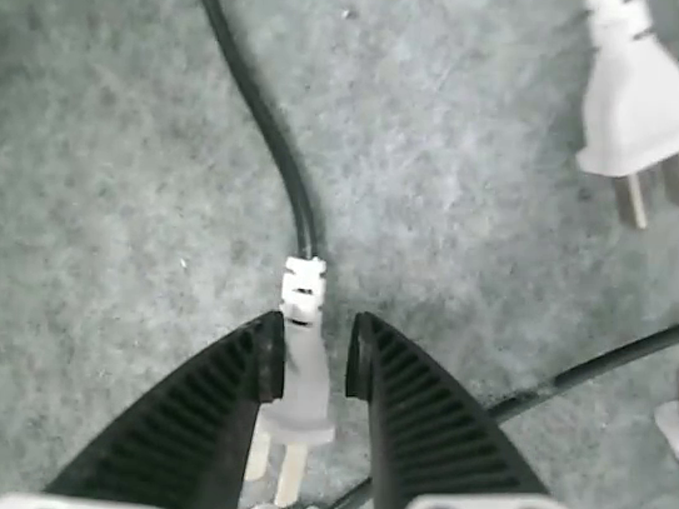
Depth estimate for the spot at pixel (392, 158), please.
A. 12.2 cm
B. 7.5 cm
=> A
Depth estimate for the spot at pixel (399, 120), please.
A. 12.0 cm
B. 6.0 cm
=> A
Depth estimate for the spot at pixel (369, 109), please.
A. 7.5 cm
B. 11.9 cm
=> B
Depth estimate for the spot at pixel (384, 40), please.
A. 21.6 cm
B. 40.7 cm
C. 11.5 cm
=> C
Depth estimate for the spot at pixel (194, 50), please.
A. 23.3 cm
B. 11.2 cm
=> B
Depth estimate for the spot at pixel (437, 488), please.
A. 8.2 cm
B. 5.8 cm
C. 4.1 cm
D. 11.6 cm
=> A
